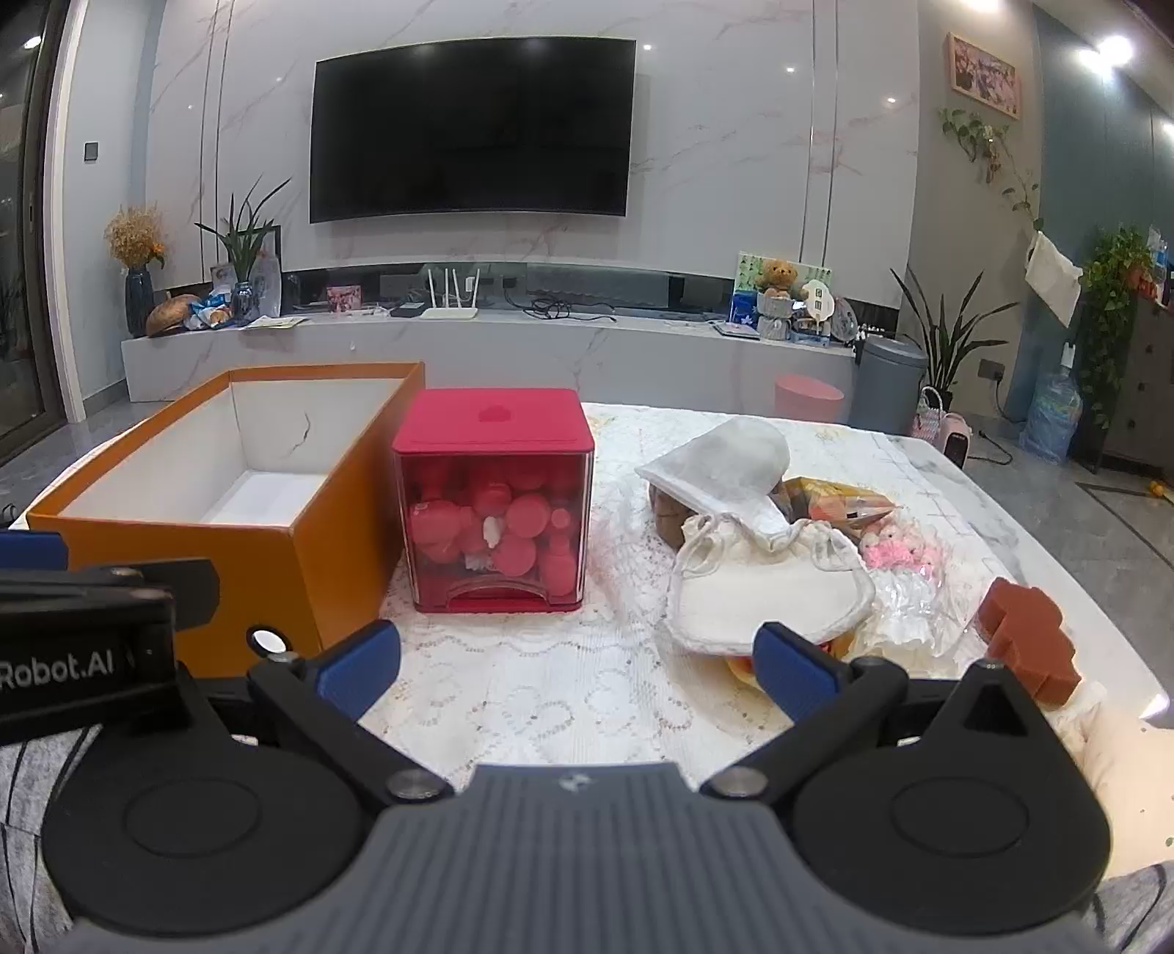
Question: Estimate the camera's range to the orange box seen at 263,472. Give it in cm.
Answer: 49.3 cm

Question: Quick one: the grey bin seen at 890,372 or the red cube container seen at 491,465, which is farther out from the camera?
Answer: the grey bin

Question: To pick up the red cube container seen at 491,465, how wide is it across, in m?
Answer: 0.114 m

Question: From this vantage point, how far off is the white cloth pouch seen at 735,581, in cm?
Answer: 34.7 cm

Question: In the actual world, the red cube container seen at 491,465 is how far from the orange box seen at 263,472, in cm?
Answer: 32.4 cm

